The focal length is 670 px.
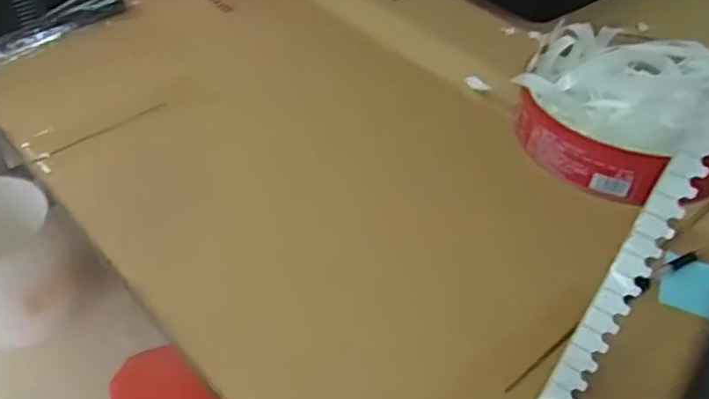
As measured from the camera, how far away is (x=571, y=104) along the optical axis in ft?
3.082

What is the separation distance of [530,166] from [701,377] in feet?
1.673

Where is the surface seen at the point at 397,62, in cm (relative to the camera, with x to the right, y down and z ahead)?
(5.8, -20.0, 99.4)

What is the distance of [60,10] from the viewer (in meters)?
1.036

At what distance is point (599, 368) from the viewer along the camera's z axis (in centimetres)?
66.4

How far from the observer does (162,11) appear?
1.102 m

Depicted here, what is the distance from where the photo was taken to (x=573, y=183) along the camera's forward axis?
0.899 meters

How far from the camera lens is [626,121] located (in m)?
0.905

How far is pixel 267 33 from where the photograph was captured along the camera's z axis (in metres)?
1.084

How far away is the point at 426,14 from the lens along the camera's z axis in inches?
48.09

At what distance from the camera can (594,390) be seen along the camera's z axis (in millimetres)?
662

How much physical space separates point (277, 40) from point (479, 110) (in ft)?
1.148

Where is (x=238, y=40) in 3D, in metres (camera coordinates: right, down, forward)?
(-0.190, -0.259, 1.074)

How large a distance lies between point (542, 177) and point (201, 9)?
2.024 ft

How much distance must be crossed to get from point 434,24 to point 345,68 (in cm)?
28.3

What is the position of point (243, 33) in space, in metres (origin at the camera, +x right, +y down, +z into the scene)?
(-0.185, -0.274, 1.086)

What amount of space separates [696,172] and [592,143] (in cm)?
24.9
